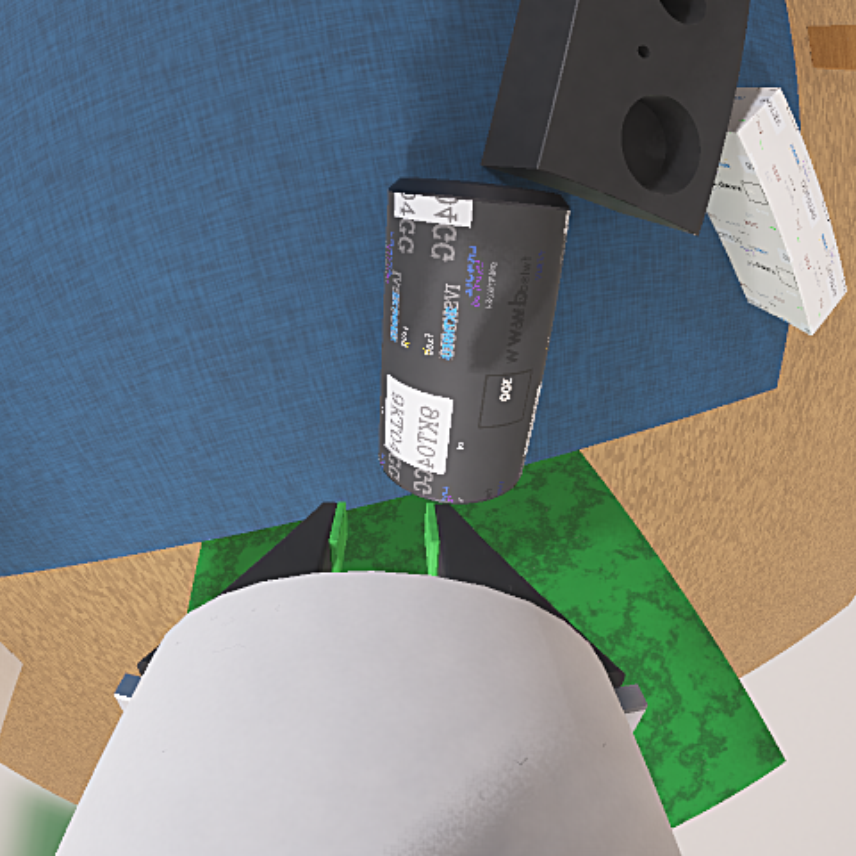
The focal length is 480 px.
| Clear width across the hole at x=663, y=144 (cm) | 3.8 |
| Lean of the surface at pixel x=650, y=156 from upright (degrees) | 90 |
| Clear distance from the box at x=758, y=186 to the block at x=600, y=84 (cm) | 0.8 |
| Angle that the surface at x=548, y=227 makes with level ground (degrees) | 27 |
